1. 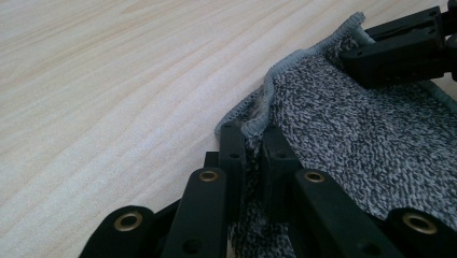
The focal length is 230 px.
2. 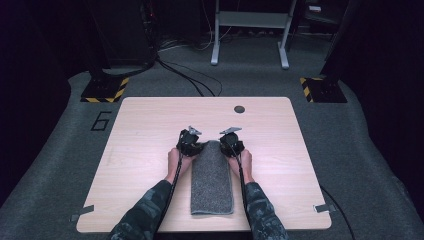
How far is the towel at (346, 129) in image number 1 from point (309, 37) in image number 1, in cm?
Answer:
8.0 cm.
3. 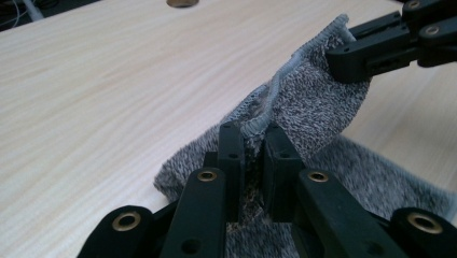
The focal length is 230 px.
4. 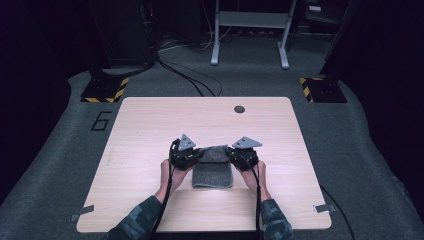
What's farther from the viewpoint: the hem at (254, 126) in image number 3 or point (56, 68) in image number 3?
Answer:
Point (56, 68) in image number 3.
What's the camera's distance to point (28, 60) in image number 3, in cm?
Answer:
26.4 cm.
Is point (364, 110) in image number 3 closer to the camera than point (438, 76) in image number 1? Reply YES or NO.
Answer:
NO.
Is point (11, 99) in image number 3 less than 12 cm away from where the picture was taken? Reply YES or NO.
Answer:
NO.
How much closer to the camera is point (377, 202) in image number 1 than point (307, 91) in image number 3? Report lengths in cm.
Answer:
3.1 cm.
